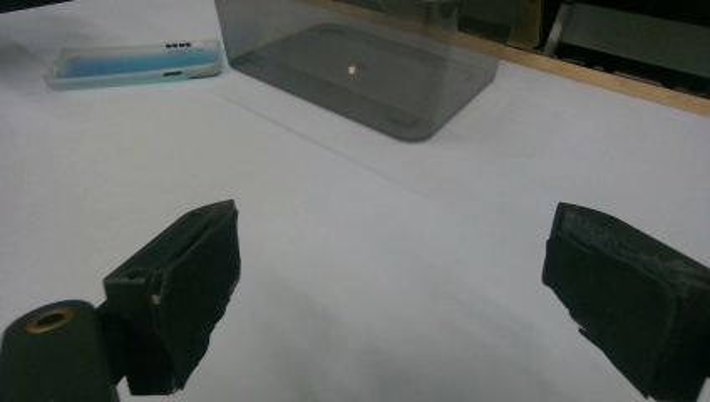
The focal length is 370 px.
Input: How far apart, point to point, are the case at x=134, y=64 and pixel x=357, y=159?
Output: 25.4 centimeters
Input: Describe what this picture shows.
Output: Two dark gripper fingers reach over a white surface, with a see-through grey container and a flat blue object with a pale rim lying further back.
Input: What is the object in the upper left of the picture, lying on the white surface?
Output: It is a phone case, or a phone in a case, with a pale rim and a blue face.
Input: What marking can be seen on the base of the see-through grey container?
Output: A small pale spot
